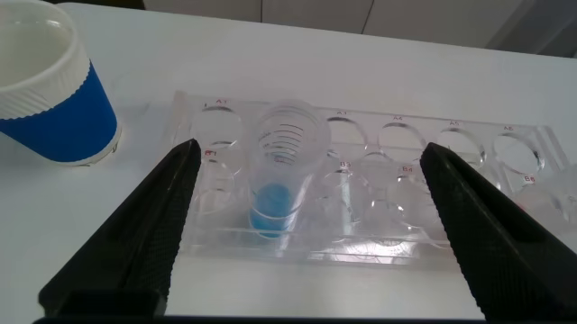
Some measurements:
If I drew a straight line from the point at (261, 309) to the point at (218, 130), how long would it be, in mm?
approximately 115 millimeters
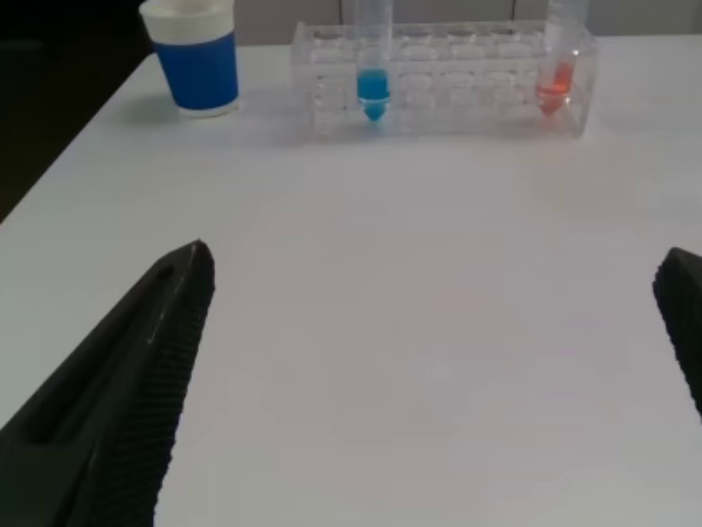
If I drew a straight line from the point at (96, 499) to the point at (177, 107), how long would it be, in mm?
approximately 525 millimeters
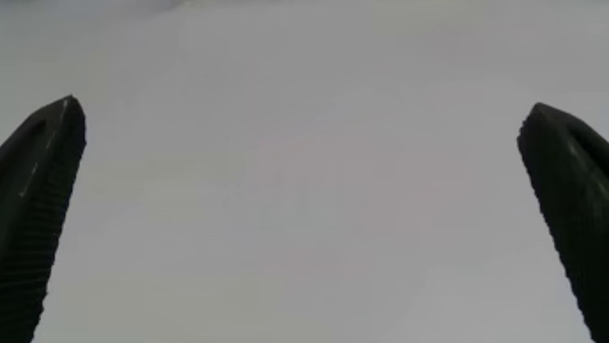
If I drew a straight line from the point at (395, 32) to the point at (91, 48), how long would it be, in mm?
approximately 231 millimeters
